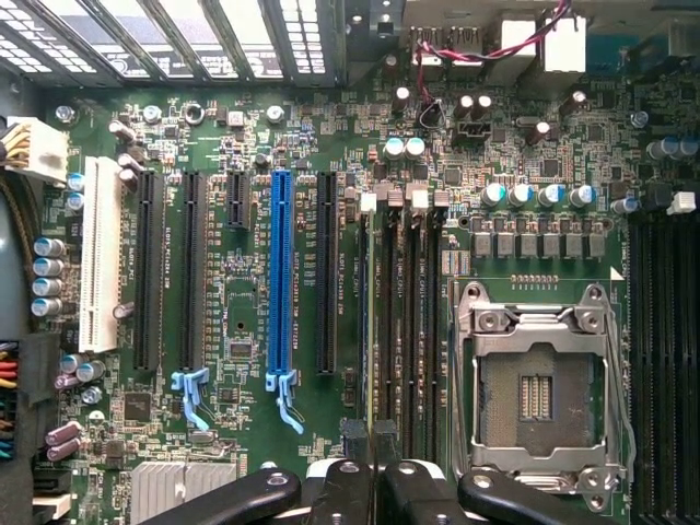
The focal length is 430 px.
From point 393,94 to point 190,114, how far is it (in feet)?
0.316

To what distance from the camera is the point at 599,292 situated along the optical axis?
0.198 meters

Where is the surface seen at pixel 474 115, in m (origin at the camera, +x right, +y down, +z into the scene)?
(0.057, -0.070, 0.196)

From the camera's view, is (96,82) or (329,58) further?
(96,82)

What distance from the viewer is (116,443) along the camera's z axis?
0.645 ft

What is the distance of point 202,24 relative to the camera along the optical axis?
160 millimetres

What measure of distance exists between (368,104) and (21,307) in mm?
187

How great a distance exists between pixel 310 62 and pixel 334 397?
0.147m

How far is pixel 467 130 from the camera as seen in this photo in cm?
19.6

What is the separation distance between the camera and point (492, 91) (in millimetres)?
202

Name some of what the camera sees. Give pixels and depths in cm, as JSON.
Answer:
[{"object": "ram", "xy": [365, 328], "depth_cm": 19.4}]

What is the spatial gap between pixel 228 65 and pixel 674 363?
0.243 metres

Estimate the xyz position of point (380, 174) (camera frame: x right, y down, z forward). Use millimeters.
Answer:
(14, -44, 202)

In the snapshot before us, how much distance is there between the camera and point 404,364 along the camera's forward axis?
196 millimetres

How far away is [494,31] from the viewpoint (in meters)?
0.180

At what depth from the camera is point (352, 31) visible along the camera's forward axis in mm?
185
